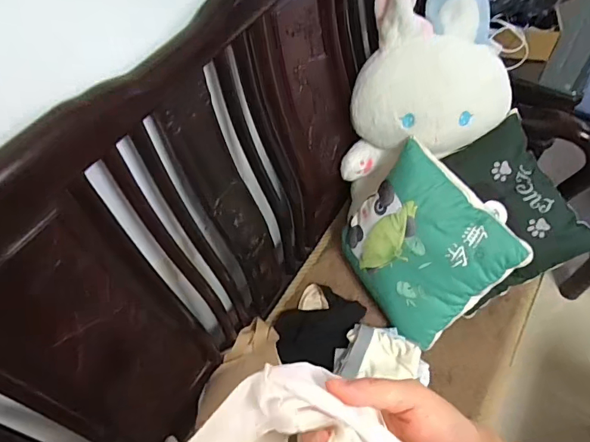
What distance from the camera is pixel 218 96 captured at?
0.720 m

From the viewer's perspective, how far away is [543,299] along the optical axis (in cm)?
142.6

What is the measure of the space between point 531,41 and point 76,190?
120.4 centimetres

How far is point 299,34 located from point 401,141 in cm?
33.0

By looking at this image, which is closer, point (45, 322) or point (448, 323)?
point (45, 322)

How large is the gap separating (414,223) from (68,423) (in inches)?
27.65

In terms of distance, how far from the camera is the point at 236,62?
0.724 m

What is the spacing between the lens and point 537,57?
3.993 ft

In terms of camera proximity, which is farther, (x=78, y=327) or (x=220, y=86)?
(x=220, y=86)

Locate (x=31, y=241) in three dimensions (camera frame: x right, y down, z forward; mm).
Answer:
(-302, 24, 512)

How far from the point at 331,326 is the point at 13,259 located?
67.6 cm

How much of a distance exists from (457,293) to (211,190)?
531 millimetres

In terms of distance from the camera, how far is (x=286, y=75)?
820 millimetres

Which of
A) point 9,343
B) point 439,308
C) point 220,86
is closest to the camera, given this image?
point 9,343

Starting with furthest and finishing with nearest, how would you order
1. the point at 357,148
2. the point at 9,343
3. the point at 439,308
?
1. the point at 357,148
2. the point at 439,308
3. the point at 9,343

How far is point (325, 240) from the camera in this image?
3.788 feet

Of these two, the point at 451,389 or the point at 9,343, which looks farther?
the point at 451,389

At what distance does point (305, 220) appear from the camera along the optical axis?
1058mm

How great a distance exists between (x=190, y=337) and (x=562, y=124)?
1.010 meters

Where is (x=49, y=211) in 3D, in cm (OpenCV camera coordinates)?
(-28.4, -1.1, 51.6)

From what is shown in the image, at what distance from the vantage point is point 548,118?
1164mm

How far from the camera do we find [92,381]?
2.129ft

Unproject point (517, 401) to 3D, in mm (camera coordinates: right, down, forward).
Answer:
(698, 565, 1400)
